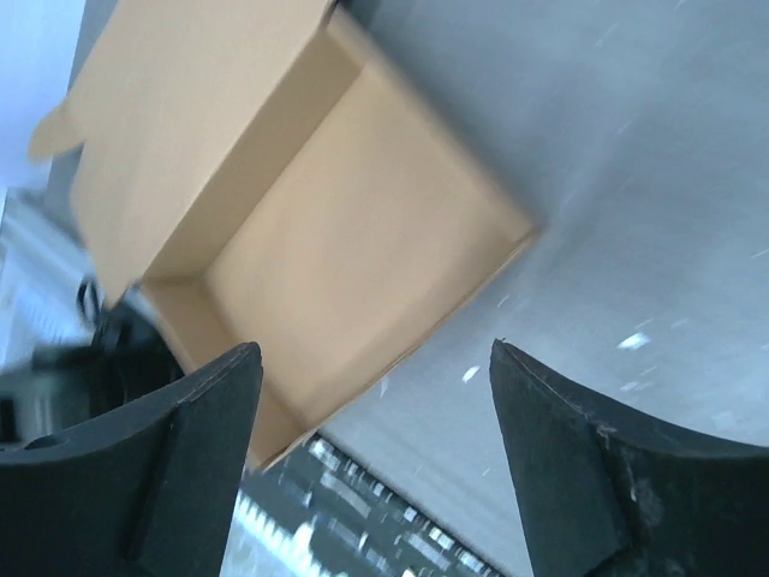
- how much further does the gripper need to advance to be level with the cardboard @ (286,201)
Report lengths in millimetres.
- 227 mm
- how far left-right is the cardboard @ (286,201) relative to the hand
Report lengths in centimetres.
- 7.4 cm left
